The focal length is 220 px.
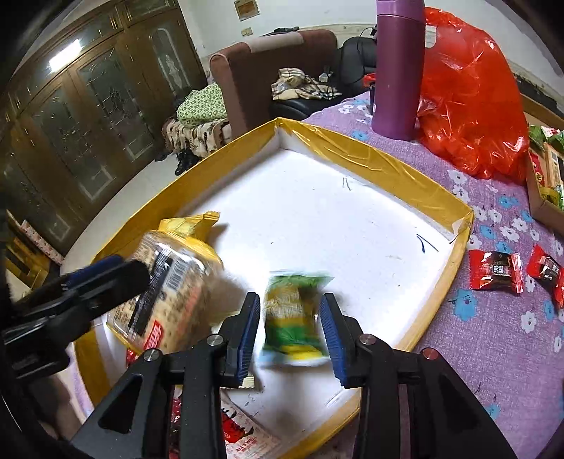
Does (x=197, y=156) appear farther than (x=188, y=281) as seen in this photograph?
Yes

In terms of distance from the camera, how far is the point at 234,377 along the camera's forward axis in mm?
63

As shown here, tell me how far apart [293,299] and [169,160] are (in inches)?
104.88

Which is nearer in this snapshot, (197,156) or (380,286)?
(380,286)

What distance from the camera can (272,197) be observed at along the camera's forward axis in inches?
8.18

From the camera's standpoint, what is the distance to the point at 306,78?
1.029 metres

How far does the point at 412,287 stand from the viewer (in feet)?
0.451

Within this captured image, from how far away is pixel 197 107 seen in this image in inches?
54.31

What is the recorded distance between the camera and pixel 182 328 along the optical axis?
117 mm

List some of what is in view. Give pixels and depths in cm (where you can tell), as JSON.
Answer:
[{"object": "purple flask", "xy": [398, 71], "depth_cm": 17.2}, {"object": "blurred cracker pack", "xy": [176, 293], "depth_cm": 12.1}, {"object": "small green packet", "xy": [296, 314], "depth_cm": 10.9}, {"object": "red plastic bag", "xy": [469, 106]}]

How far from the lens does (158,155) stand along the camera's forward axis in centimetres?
232.9

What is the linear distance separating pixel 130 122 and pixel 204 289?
9.941 ft

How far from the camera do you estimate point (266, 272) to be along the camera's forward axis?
165 mm

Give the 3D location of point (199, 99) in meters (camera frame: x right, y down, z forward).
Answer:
(-0.718, -1.165, 1.380)

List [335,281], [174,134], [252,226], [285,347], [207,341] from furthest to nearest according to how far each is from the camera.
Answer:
[174,134], [252,226], [335,281], [285,347], [207,341]

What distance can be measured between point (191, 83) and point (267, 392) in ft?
11.042

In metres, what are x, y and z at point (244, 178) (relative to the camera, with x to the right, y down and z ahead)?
(-0.048, -0.071, 0.231)

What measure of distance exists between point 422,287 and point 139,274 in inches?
7.19
